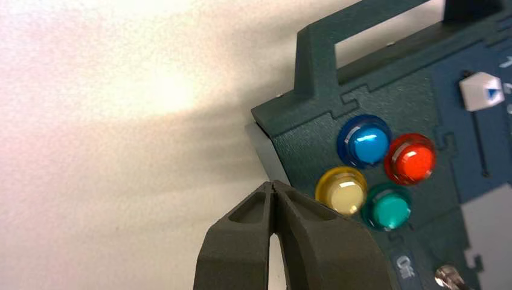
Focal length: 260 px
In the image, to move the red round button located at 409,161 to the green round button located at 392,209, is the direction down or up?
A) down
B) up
A
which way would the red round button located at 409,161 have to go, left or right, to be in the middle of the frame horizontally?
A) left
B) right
A
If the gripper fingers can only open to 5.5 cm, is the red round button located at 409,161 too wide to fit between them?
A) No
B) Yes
A
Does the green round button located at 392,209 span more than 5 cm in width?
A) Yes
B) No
B
